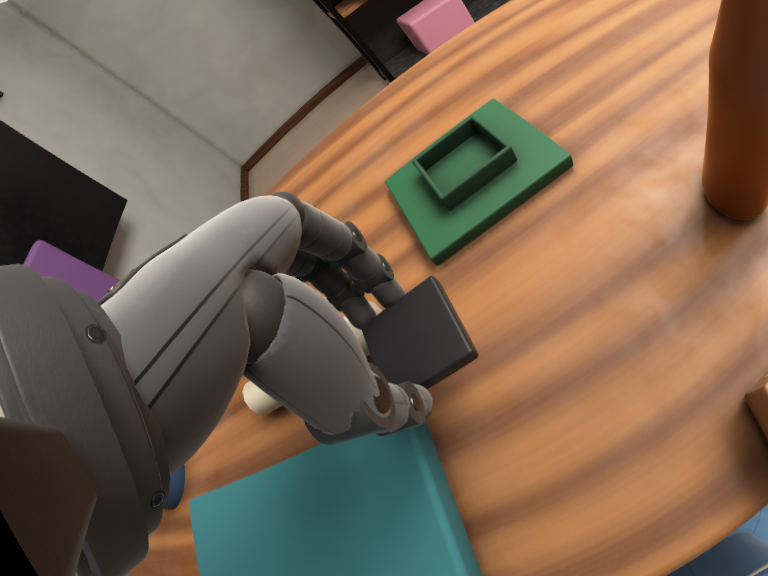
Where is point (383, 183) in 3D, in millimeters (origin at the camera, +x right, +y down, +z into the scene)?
(0, -102, 349)

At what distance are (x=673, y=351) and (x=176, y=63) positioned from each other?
3.027 metres

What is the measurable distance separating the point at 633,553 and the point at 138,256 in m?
1.812

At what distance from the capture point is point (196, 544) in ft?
0.874

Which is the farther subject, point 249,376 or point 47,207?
point 47,207

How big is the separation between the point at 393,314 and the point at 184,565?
41.2 centimetres

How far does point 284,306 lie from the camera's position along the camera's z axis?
88 mm

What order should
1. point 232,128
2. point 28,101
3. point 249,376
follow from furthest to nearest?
point 232,128 → point 28,101 → point 249,376

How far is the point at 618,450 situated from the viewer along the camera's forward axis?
0.498 feet

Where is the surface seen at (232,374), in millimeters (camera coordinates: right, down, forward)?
(-31, 18, 70)

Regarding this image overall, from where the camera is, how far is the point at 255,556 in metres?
0.223

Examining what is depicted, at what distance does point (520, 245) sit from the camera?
237mm

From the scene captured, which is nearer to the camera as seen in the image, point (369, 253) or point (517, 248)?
point (369, 253)

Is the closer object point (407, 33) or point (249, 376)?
point (249, 376)

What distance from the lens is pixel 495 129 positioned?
0.901 ft

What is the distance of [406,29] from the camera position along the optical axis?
69.98 inches

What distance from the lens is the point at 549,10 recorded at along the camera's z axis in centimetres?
31.9

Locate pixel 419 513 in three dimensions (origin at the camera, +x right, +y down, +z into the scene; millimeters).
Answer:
(20, 125, 176)

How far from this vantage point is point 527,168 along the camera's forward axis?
0.241 metres

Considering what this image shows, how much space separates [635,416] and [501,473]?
0.082m

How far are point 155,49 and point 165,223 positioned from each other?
4.837 ft

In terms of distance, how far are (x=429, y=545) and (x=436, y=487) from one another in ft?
0.113

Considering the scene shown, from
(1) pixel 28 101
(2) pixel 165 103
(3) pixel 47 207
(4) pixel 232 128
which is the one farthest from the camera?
(4) pixel 232 128
